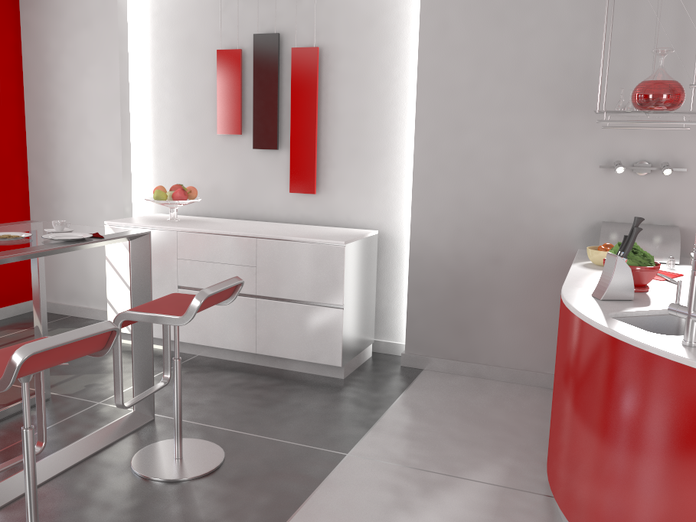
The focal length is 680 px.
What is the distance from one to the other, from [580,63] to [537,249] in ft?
3.61

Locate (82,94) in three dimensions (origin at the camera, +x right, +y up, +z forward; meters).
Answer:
(-2.04, 1.28, 5.21)

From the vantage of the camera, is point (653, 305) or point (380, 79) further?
point (380, 79)

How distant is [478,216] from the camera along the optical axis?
423 centimetres

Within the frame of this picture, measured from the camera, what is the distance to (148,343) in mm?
3493

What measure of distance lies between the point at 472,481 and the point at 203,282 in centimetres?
227

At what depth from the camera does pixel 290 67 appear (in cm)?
477

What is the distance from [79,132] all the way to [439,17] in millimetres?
2928

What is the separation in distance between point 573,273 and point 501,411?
1.00 meters

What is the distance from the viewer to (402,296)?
4.71 meters

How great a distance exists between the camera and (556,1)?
12.7ft

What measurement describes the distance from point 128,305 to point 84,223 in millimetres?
1042

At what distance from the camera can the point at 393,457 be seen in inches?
127

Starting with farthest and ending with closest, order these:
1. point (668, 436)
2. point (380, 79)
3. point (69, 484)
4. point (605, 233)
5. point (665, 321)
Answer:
point (380, 79) → point (605, 233) → point (69, 484) → point (665, 321) → point (668, 436)

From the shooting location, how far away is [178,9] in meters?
5.03

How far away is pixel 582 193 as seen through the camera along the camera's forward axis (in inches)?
157

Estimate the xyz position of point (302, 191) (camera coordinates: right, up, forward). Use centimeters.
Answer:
(-33, 49, 481)

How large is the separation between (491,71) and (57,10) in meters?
3.36

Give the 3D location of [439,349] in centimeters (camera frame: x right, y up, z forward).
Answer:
(60, -58, 445)

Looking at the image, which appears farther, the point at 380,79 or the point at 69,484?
the point at 380,79

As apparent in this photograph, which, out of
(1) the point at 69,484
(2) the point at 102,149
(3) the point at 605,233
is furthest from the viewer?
(2) the point at 102,149

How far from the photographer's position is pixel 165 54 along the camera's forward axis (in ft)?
16.8

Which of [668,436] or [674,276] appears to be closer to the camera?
[668,436]
